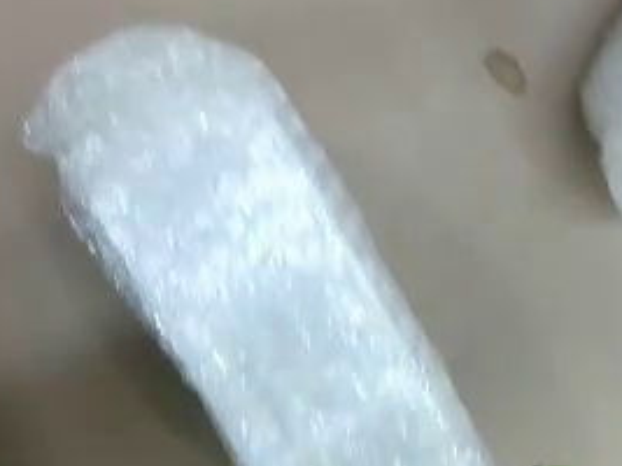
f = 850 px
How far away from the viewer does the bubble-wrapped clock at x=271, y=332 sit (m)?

0.193 m.

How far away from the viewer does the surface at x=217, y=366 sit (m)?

0.193 m.

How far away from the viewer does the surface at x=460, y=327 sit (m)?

0.274 m.

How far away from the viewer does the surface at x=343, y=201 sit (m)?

0.196 m.

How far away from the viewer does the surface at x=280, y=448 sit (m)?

0.196 m.

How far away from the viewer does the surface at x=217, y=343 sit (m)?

0.193 m.

